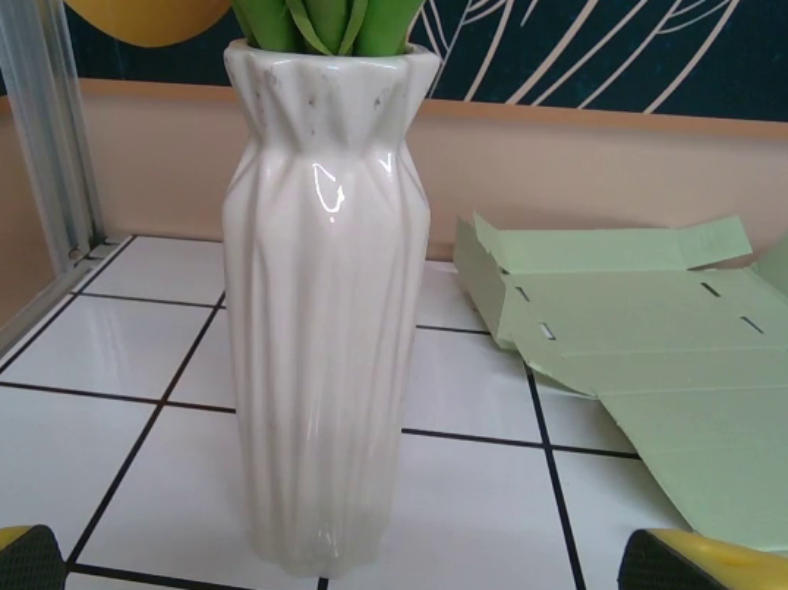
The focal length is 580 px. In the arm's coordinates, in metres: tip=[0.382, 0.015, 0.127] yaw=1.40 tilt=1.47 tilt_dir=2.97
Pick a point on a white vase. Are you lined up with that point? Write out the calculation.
White vase: pixel (324, 312)
Where the gripper would land if lowered vertically: below the image
Gap right in the image ≈ -0.004 m
Gap up in the image ≈ 0.073 m
Image right, in the arm's axes = (cos(yaw), sin(yaw)) = (cos(1.40), sin(1.40)) = (0.170, 0.985)
Image up, in the arm's axes = (-sin(yaw), cos(yaw)) = (-0.985, 0.170)
Move = gap right × image right + gap up × image up = -0.004 × (0.170, 0.985) + 0.073 × (-0.985, 0.170) = (-0.073, 0.008) m
New position = tip + move = (0.382, 0.015) + (-0.073, 0.008) = (0.309, 0.023) m
Length of the move = √((-0.073)² + 0.008²) = 0.073 m
Lined up (within 0.02 m)? 0.073 ≥ 0.02, so no
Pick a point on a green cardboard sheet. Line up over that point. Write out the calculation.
Green cardboard sheet: pixel (658, 327)
Where the gripper would land if lowered vertically: below the image
Gap right in the image ≈ 0.219 m
Gap up in the image ≈ 0.272 m
Image right, in the arm's axes = (cos(yaw), sin(yaw)) = (cos(1.40), sin(1.40)) = (0.170, 0.985)
Image up, in the arm's axes = (-sin(yaw), cos(yaw)) = (-0.985, 0.170)
Move = gap right × image right + gap up × image up = 0.219 × (0.170, 0.985) + 0.272 × (-0.985, 0.170) = (-0.231, 0.262) m
New position = tip + move = (0.382, 0.015) + (-0.231, 0.262) = (0.151, 0.277) m
Length of the move = √((-0.231)² + 0.262²) = 0.349 m
Lined up already (within 0.02 m)? 0.349 ≥ 0.02, so no
